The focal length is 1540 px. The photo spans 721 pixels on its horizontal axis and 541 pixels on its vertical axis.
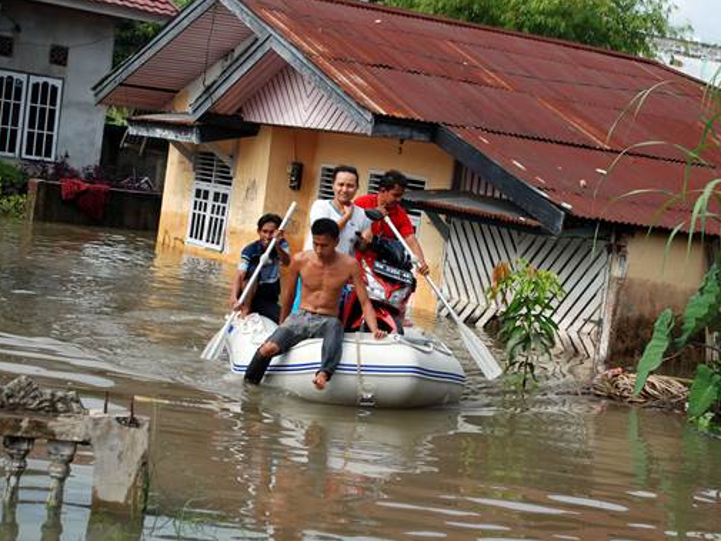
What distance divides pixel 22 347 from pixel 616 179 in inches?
315

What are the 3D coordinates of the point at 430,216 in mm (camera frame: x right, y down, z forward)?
(970, -753, 21351)

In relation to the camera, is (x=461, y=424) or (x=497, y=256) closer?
(x=461, y=424)

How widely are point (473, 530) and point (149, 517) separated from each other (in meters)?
1.91

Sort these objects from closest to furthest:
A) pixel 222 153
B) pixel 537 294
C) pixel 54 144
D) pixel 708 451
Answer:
pixel 708 451 → pixel 537 294 → pixel 222 153 → pixel 54 144

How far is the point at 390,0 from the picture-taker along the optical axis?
112 ft

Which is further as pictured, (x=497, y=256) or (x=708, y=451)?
(x=497, y=256)

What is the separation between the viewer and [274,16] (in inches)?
841

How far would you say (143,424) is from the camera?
788 cm

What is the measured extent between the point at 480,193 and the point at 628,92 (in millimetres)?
4215

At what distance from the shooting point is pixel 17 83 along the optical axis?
1231 inches

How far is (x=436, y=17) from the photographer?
24.5 meters

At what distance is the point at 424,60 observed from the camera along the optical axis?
21333mm

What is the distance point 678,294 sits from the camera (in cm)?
1821

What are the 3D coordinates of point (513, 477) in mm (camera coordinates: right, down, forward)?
(1053, 1427, 10618)

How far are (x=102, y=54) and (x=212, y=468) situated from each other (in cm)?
2336

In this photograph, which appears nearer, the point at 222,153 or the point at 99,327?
the point at 99,327

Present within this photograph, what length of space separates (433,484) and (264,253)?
4.50 meters

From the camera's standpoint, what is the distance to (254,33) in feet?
77.6

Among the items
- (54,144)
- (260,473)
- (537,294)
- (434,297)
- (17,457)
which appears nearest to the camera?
(17,457)

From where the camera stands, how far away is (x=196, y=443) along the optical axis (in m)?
10.4

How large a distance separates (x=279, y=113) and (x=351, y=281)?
36.3 ft

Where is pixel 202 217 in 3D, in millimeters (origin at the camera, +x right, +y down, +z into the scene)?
(-2832, -944, 27481)
